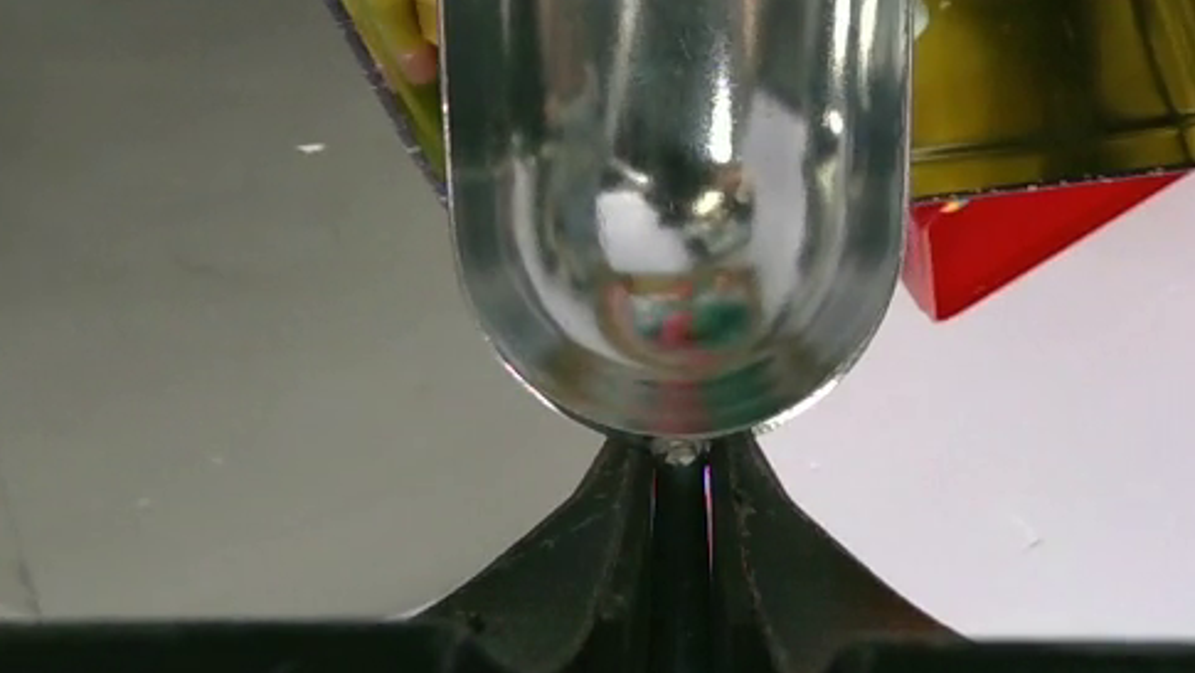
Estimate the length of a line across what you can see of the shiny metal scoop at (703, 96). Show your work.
Actual span ≈ 5.8 cm
Edge pixels: (448, 104), (907, 90)
Span in the image = √((907 - 448)² + (104 - 90)²) = 459 px
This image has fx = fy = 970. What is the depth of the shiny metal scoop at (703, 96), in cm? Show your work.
Distance = focal length × actual span / span in the image = 970 × 5.8 / 459 = 12.3 cm
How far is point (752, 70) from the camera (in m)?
0.121
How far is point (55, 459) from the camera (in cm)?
28.4
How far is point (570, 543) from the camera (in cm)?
9.6
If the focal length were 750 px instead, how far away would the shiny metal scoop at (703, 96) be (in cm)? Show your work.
Distance = focal length × actual span / span in the image = 750 × 5.8 / 459 = 9.5 cm
